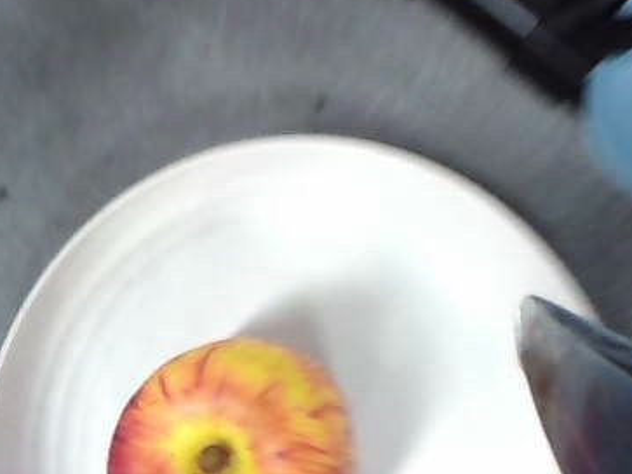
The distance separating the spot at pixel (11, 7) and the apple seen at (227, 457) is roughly 191 millimeters.
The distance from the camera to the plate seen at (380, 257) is 266 millimeters.
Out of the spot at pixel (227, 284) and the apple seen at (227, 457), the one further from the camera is the spot at pixel (227, 284).
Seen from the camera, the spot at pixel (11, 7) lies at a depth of 288 millimeters.
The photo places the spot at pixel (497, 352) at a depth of 262 millimeters.
